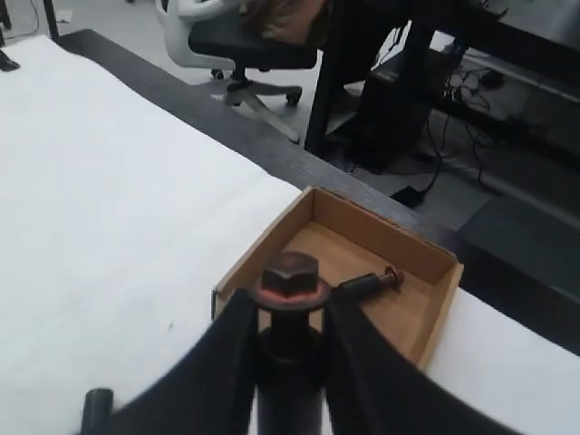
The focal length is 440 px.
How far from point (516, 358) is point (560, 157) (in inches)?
72.60

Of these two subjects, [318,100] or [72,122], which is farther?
[318,100]

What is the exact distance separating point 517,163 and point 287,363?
2032 millimetres

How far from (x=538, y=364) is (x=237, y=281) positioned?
25.7 centimetres

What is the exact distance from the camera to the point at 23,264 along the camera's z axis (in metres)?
0.37

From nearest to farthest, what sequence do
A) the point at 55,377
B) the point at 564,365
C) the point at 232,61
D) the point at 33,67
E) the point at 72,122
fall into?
the point at 55,377 < the point at 564,365 < the point at 72,122 < the point at 33,67 < the point at 232,61

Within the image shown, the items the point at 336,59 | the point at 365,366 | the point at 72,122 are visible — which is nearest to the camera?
the point at 365,366

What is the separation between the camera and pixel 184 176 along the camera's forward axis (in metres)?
0.47

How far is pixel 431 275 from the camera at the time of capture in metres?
0.41

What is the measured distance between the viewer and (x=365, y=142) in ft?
5.46

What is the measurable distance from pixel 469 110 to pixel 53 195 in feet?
6.30

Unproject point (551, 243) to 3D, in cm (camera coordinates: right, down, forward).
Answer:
(54.4, 9.5, 93.4)

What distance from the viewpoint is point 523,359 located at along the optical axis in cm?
37.0

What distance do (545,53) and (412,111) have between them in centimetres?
68.4

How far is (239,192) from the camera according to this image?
46.7 centimetres

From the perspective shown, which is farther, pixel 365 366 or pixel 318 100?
pixel 318 100

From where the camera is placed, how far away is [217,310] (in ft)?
1.10

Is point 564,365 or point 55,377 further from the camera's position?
point 564,365

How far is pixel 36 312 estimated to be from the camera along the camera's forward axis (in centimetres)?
33.9

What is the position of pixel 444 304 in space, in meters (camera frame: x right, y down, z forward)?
(0.120, 0.083, 0.347)

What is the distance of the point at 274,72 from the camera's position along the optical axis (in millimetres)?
2075

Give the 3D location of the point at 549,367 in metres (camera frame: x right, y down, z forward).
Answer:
(0.213, 0.140, 0.368)
